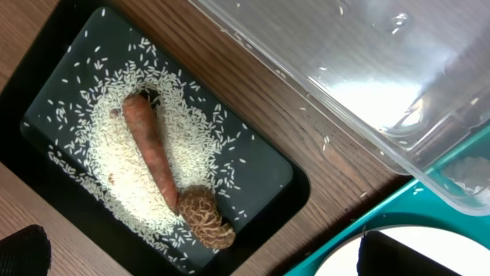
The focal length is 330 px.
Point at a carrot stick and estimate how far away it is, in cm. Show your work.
Location: (138, 113)
Opposite edges: (131, 95), (176, 213)
Size in the image = √((176 − 131)² + (213 − 95)²) = 126 px
Actual size ≈ 12.3 cm
Depth = focal length × actual size / size in the image = 330 × 12.3 / 126 = 32.2 cm
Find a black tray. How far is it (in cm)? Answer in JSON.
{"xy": [20, 136], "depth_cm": 34.1}
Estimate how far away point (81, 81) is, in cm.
32.2
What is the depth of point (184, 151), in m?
0.319
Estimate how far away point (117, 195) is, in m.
0.340
